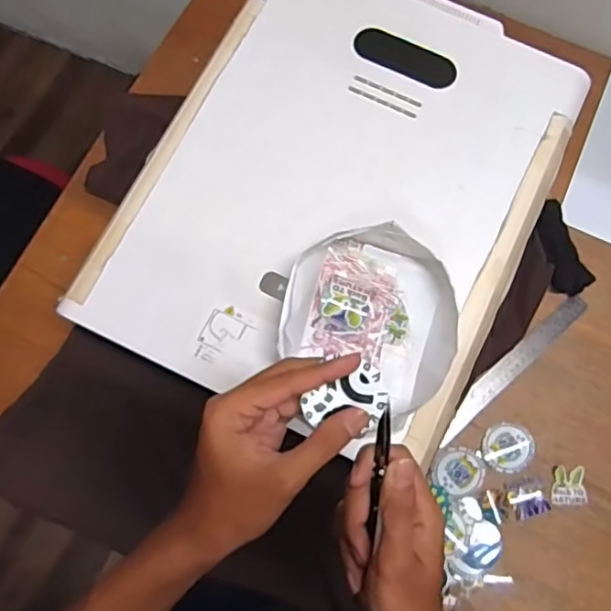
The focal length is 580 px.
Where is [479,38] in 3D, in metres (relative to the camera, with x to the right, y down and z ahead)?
(0.202, -0.310, 0.656)

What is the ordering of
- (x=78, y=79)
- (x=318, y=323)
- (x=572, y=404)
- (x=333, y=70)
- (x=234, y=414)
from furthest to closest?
(x=78, y=79) → (x=572, y=404) → (x=333, y=70) → (x=318, y=323) → (x=234, y=414)

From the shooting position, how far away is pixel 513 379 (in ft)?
2.409

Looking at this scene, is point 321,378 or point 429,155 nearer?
point 321,378

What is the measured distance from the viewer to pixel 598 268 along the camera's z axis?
746 mm

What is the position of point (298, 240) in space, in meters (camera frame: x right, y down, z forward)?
(-0.007, -0.069, 0.610)

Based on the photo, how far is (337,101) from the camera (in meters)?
0.647

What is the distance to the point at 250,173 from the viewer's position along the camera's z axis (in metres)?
0.626

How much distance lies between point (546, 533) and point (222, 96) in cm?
63.6

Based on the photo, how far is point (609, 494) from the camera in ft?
2.282

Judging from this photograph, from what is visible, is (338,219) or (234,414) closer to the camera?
(234,414)

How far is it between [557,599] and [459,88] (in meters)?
0.603

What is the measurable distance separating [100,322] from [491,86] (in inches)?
19.42

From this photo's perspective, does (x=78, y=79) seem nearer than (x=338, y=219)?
No

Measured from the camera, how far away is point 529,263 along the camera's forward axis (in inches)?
28.65

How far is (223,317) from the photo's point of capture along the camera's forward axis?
0.593 meters

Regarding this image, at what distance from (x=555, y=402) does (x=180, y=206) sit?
20.15 inches

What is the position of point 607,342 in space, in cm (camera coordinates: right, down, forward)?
(39.5, 4.8, 73.9)

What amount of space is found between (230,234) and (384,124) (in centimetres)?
20.9

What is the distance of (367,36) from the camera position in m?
0.659

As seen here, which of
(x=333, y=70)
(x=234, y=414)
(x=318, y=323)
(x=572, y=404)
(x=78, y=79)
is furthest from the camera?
(x=78, y=79)

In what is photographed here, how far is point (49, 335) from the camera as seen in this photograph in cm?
80.0

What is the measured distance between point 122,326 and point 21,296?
26.3cm
